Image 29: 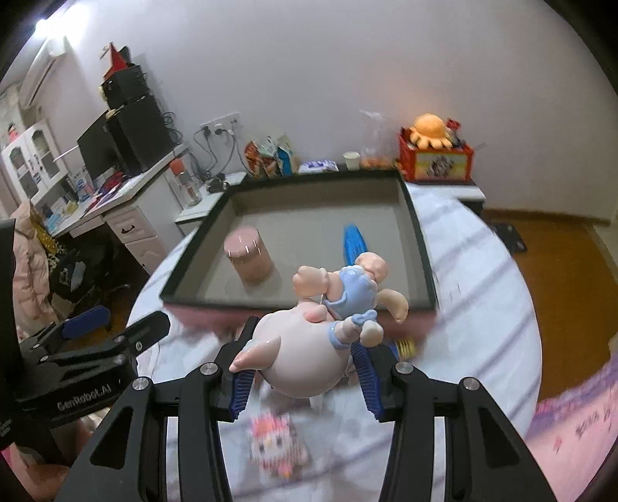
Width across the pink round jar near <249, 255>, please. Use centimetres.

about 4.3 cm

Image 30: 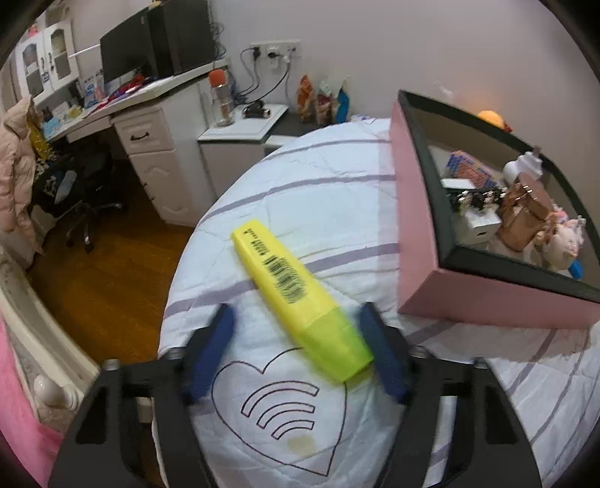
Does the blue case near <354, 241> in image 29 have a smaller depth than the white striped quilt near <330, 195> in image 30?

no

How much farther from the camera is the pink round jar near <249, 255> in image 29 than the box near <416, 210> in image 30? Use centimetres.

14.2 cm

